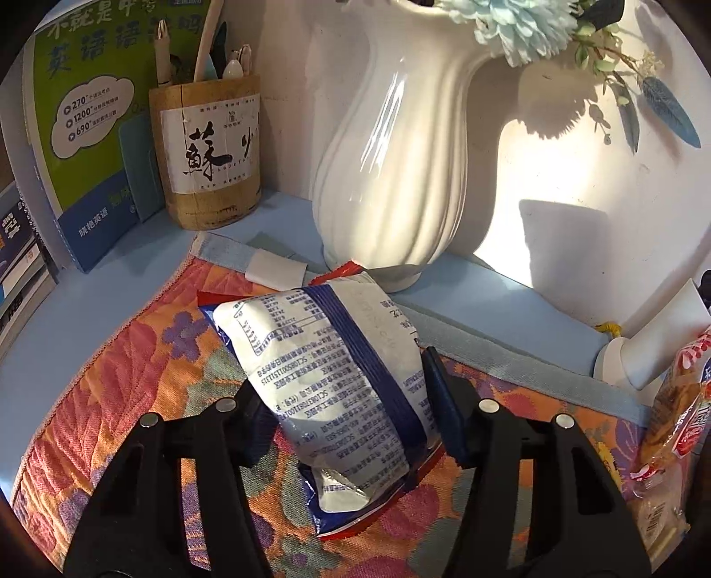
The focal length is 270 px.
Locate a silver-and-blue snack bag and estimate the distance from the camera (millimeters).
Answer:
(337, 355), 89 millimeters

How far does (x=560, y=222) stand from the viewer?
170mm

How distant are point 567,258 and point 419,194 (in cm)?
16.8

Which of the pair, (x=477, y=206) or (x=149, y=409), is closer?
(x=149, y=409)

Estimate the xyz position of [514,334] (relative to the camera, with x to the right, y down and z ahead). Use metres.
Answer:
(0.119, 0.036, 0.176)

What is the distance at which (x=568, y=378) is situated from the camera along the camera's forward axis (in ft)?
0.417

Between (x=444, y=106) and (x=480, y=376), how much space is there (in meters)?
0.138

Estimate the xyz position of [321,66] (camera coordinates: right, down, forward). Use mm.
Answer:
(-26, -170, 161)

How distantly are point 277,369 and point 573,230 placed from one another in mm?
233

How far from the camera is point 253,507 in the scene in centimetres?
7.9

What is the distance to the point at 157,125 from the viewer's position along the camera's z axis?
0.454ft

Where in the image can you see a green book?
[89, 111]

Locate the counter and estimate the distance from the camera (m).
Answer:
(510, 311), 0.193 m

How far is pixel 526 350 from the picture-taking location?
6.46 inches

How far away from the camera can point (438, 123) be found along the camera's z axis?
0.104 meters

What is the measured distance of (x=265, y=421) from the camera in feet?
0.250

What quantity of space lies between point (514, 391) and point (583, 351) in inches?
4.77

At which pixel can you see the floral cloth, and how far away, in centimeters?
(133, 355), 11.0 centimeters

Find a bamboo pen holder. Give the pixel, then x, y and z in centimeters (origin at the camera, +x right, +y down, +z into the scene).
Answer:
(208, 155), at (-10.7, -9.5, 16.3)

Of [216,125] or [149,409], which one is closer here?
[149,409]

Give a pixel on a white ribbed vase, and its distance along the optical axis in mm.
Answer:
(391,177), 120 mm

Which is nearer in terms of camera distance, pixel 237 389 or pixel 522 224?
pixel 237 389

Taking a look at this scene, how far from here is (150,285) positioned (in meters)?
0.153
